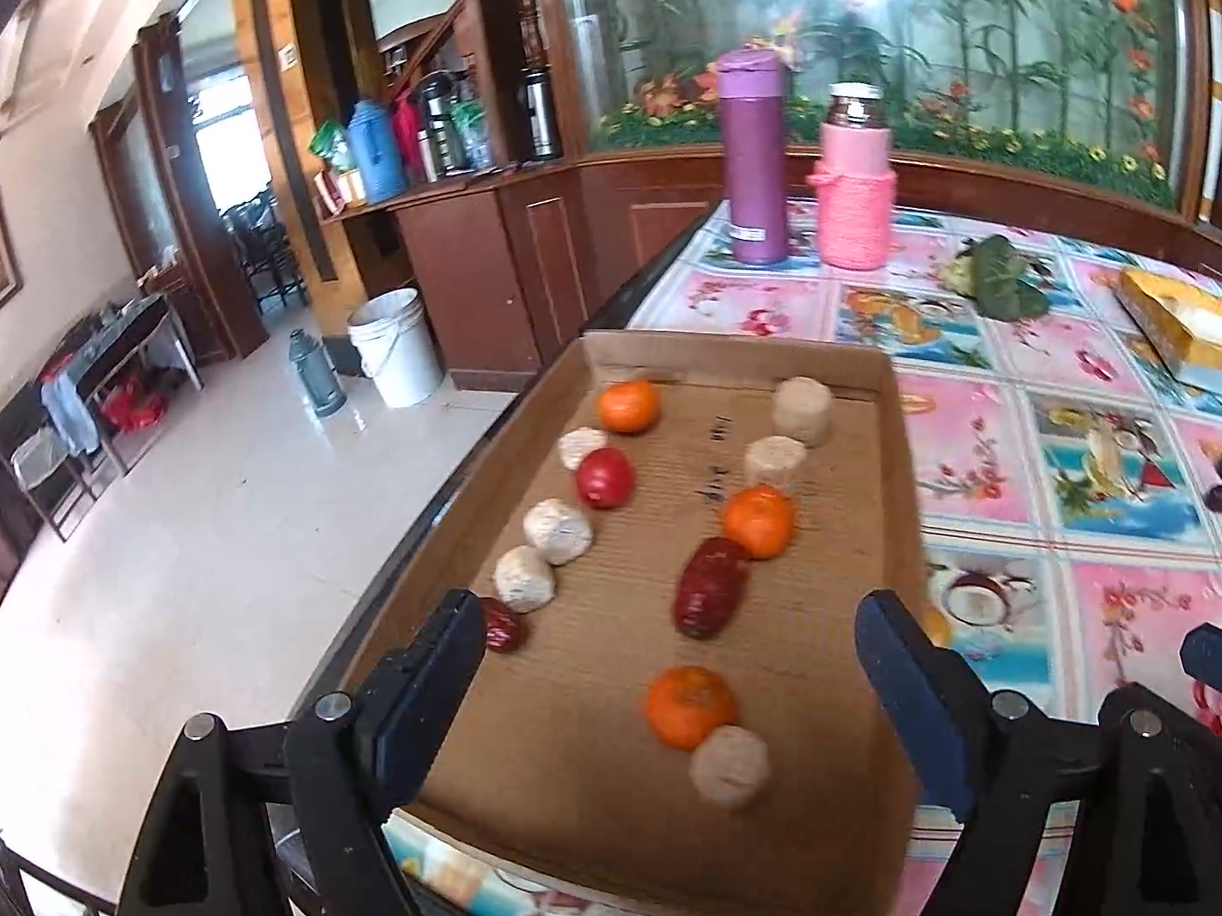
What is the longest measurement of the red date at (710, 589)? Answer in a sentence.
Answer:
The length of the red date at (710, 589) is about 1.7 inches.
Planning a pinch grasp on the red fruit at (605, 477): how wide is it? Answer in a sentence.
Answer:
The red fruit at (605, 477) measures 1.2 inches across.
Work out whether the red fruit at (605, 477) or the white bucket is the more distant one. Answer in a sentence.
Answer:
For the red fruit at (605, 477) versus the white bucket, the deeper object is the white bucket.
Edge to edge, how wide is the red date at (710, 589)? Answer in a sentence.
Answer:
The red date at (710, 589) is approximately 1.0 inches in width.
